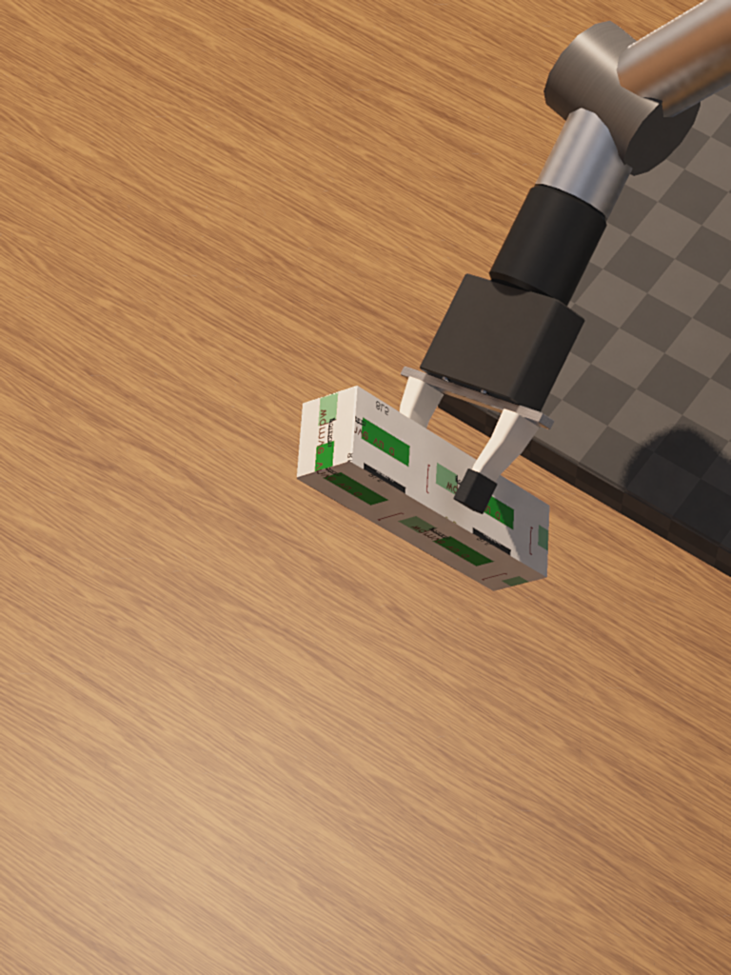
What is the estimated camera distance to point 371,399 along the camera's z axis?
57.45 inches

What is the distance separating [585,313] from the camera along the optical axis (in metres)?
1.739

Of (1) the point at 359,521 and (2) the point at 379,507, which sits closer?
(2) the point at 379,507

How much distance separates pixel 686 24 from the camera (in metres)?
1.469

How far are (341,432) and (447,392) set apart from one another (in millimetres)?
114

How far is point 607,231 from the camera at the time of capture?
5.826ft

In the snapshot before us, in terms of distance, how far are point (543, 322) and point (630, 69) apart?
0.513ft

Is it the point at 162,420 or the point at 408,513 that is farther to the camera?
the point at 162,420

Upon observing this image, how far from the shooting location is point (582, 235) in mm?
1508

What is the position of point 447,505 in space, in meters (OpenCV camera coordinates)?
(0.047, 0.010, 1.494)

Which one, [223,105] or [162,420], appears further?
[223,105]

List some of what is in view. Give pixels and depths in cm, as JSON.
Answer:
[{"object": "box", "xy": [420, 489], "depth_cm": 147.6}]

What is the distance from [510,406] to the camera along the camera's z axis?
1492mm

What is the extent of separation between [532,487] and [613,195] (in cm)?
109.8

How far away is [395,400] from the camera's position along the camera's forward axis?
2.659 meters

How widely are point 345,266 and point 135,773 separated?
62.6 cm

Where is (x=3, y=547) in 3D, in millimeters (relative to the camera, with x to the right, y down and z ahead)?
(-359, 59, 2563)

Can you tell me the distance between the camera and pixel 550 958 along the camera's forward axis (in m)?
2.336
